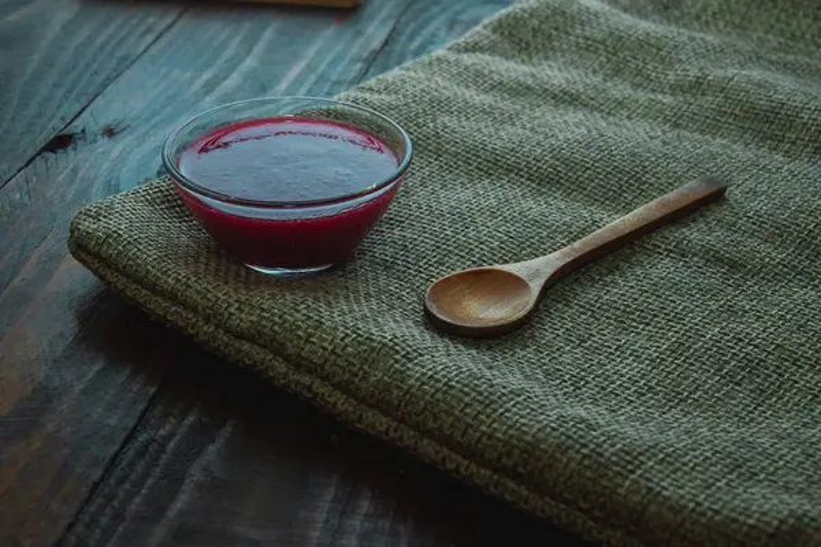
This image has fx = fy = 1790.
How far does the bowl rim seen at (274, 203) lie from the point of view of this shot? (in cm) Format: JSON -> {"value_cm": 65.4}
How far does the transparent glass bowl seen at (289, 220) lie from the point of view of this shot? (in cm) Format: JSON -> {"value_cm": 66.0}
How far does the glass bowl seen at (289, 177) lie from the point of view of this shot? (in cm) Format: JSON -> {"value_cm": 69.1}
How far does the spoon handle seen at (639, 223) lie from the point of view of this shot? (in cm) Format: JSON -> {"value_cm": 71.7}
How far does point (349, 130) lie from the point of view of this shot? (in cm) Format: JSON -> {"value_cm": 73.3}
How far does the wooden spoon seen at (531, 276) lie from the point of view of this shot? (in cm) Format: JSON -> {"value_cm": 67.7}
